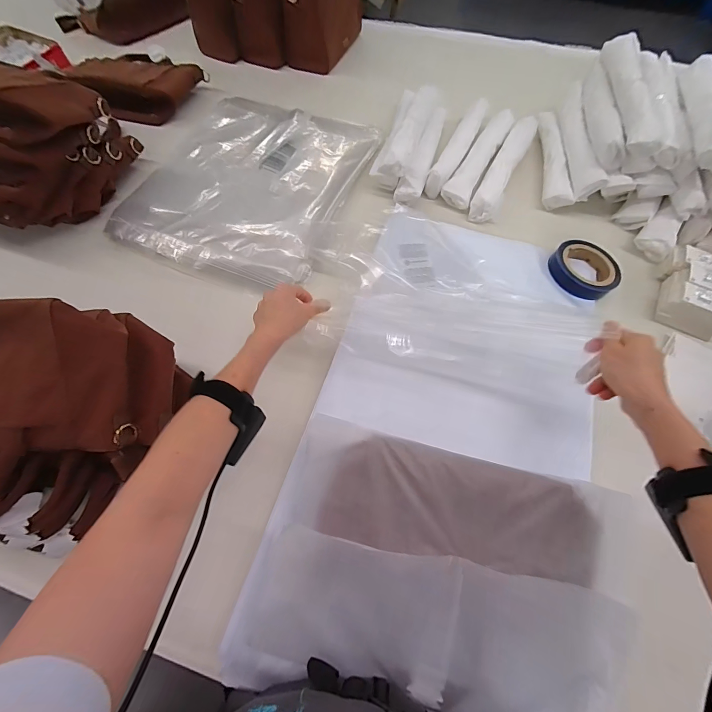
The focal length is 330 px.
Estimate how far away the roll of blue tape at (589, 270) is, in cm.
58.3
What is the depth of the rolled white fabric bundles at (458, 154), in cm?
69.9
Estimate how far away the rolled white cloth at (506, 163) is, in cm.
67.8
